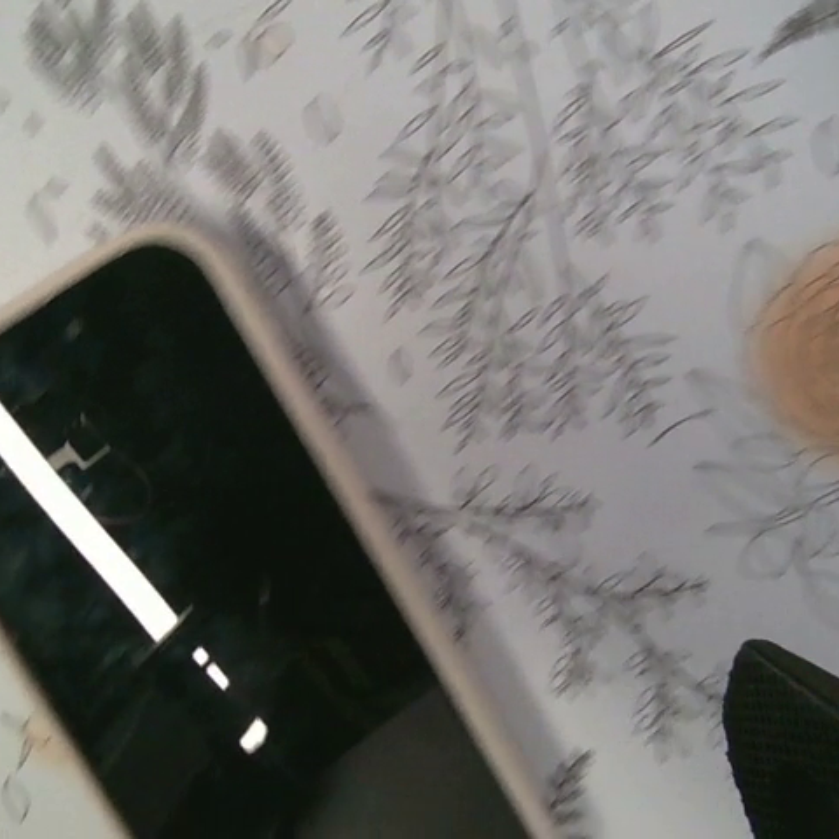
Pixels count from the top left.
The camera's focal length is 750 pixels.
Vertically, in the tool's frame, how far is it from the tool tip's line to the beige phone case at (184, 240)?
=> up: 4.5 centimetres
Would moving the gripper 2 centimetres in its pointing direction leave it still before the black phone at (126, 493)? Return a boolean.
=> true
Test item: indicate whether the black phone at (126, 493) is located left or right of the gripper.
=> left
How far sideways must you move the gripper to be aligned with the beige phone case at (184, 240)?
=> left: 3.2 centimetres
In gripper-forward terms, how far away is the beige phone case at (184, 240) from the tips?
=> 6.1 centimetres
